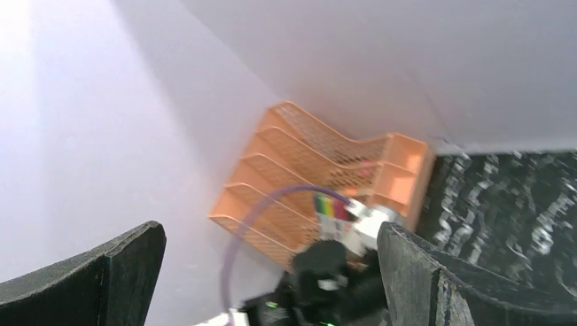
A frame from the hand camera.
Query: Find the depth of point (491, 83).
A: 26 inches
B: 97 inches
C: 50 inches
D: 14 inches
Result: A
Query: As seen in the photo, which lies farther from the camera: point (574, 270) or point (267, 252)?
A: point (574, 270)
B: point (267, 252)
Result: B
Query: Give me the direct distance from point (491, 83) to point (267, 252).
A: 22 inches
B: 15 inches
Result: A
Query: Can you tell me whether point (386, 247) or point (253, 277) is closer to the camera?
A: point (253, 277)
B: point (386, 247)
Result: B
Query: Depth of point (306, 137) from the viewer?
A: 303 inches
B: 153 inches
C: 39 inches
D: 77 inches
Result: C
